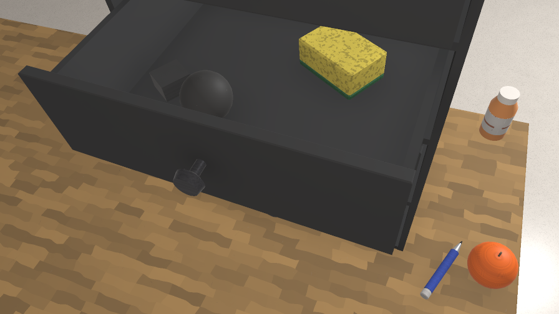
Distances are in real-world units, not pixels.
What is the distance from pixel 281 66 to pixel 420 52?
168 mm

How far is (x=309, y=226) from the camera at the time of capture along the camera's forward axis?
40.5 centimetres

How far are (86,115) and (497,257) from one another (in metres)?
0.522

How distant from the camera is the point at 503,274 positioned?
57.7 cm

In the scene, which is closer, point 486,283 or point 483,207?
point 486,283

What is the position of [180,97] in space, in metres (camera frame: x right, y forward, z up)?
(-0.103, 0.465, 0.062)

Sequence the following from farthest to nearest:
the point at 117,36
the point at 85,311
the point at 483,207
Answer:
the point at 483,207 → the point at 85,311 → the point at 117,36

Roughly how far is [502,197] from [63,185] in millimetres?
735

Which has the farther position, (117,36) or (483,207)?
(483,207)

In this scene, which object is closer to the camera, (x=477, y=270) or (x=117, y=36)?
(x=117, y=36)

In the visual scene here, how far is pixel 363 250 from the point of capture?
0.666m

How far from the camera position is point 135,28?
1.689 feet

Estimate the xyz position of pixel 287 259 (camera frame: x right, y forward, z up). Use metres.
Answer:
(0.013, 0.667, -0.153)

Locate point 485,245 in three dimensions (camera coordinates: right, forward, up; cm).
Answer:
(27.8, 60.2, -11.9)

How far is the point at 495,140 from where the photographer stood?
0.769 m

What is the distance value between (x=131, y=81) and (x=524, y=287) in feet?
3.847

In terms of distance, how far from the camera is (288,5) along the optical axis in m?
0.384

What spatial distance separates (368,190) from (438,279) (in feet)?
1.197

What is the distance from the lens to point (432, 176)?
736 millimetres

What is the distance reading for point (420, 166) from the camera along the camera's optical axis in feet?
1.937

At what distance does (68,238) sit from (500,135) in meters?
0.735

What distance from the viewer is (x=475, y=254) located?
0.600 m

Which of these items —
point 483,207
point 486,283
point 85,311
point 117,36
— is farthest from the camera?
point 483,207
